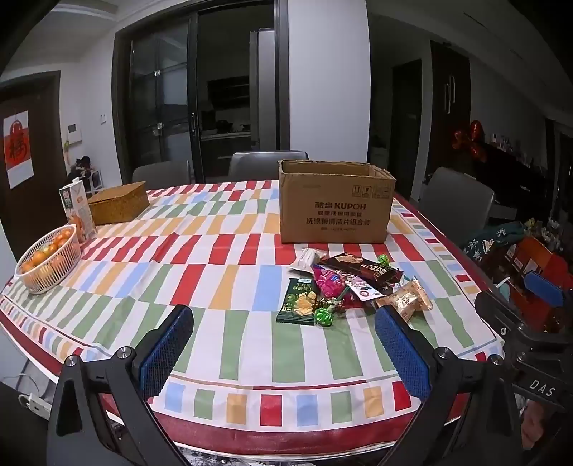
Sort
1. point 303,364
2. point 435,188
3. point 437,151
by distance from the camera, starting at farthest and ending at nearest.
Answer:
point 437,151, point 435,188, point 303,364

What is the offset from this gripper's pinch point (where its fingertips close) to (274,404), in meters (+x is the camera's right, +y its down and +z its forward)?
(-0.010, 0.141, 0.063)

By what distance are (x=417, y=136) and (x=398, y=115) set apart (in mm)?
784

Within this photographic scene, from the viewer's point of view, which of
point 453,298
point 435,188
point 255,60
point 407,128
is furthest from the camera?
point 407,128

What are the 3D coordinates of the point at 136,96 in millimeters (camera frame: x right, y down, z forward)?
(-1332, -1332, 1325)

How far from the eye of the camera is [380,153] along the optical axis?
3.313 meters

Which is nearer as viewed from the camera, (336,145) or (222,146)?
(336,145)

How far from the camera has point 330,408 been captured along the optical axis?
7.36 inches

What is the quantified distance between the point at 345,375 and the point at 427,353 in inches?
7.80

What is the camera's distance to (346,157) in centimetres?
155.1

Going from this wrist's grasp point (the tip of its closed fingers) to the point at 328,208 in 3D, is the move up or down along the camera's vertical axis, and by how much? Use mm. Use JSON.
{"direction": "up", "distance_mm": 104}

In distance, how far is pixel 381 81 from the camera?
2.735m

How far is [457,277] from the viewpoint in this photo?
0.355 metres

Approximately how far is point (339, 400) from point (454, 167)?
3.114 metres

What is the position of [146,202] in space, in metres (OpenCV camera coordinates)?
(-0.516, -0.154, 0.701)

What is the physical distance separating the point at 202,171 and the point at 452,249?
1.829 metres

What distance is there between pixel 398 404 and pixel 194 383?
0.241 metres

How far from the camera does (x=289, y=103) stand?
1.346 metres

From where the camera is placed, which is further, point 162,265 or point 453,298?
point 162,265

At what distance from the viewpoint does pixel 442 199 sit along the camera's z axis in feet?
2.659

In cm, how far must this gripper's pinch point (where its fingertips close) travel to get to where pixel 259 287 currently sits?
24.0

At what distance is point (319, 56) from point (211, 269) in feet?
5.290

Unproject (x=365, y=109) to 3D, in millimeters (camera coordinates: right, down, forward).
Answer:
(607, -996, 1339)

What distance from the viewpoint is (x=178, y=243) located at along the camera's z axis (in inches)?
18.91

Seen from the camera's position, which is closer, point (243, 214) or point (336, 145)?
point (243, 214)

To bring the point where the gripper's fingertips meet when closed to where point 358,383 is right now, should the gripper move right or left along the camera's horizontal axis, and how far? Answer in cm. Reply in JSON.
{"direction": "right", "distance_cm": 8.7}

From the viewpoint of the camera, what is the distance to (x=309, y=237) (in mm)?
463
